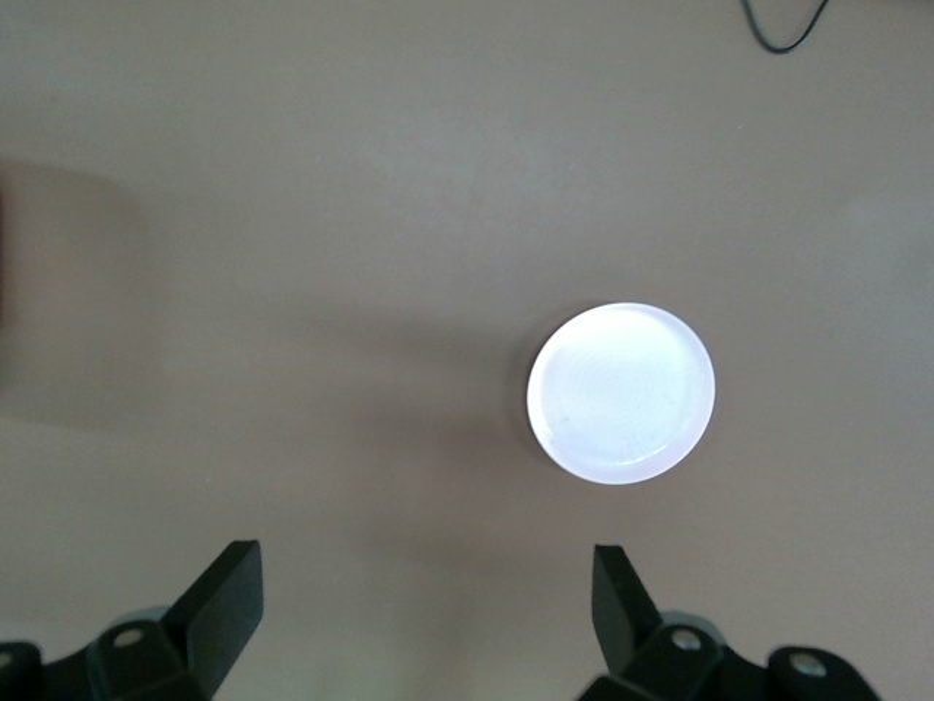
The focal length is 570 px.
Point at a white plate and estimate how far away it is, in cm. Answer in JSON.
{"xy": [622, 392], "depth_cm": 57.3}
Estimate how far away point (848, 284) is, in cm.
55.6
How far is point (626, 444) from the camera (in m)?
0.583
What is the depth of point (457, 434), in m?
0.585
